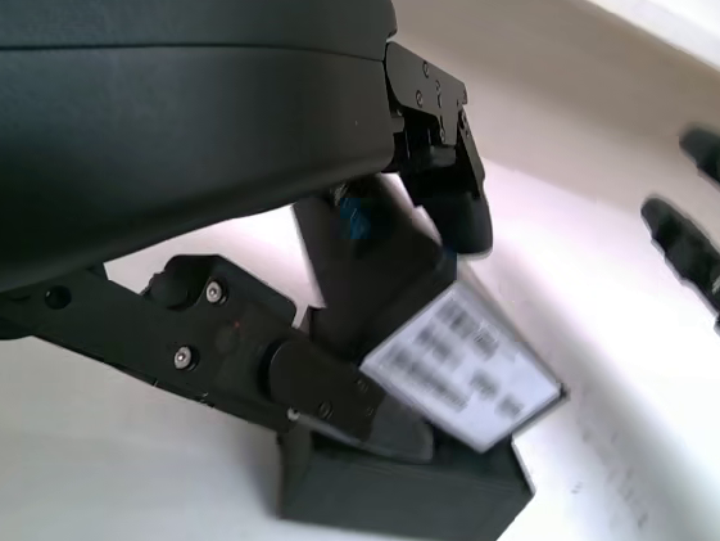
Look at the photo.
From where the picture was taken, the surface at (277, 497) is about 18.0cm away.
From where the picture was taken, the surface at (607, 300) is about 41.2cm away.
From where the picture was taken, the surface at (715, 474) is about 28.7cm away.
